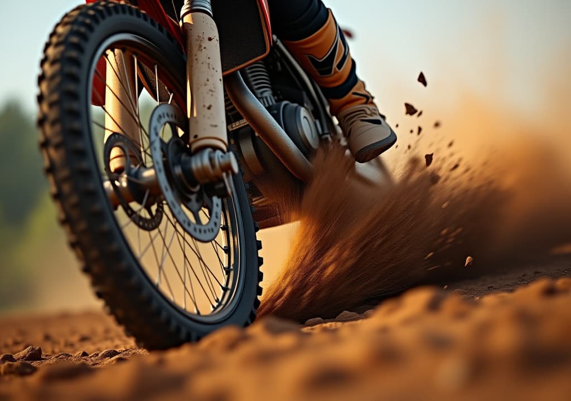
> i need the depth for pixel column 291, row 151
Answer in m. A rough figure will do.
around 2.0 m
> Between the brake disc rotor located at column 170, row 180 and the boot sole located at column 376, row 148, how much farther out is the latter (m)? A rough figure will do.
around 0.5 m
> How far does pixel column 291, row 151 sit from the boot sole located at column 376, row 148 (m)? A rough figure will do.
around 0.2 m
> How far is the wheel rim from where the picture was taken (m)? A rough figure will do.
around 1.7 m
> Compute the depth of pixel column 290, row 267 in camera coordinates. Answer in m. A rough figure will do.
around 2.1 m
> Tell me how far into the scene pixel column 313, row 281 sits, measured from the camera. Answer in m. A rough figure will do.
around 2.1 m
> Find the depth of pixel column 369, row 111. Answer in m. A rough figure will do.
around 2.2 m
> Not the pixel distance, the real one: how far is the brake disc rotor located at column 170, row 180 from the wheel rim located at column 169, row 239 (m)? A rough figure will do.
around 0.2 m
